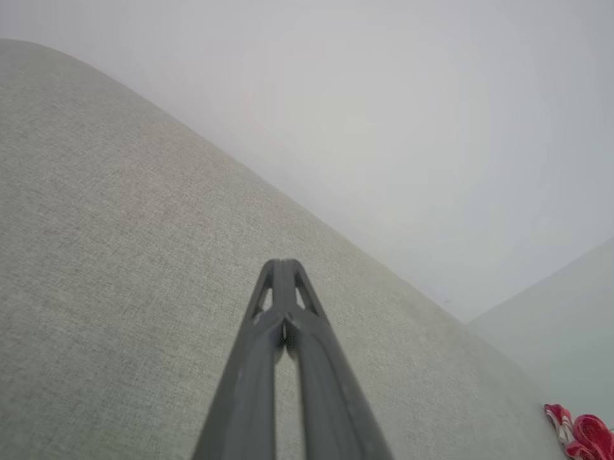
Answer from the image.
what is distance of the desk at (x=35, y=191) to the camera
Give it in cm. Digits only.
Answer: 19.0
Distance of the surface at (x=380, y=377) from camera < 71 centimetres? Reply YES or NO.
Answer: YES
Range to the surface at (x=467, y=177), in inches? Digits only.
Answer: 23.5
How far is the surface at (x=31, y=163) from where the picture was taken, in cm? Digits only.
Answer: 20.1
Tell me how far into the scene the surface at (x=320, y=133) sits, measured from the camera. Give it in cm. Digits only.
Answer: 53.4
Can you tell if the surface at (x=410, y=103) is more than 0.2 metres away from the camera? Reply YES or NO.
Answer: YES
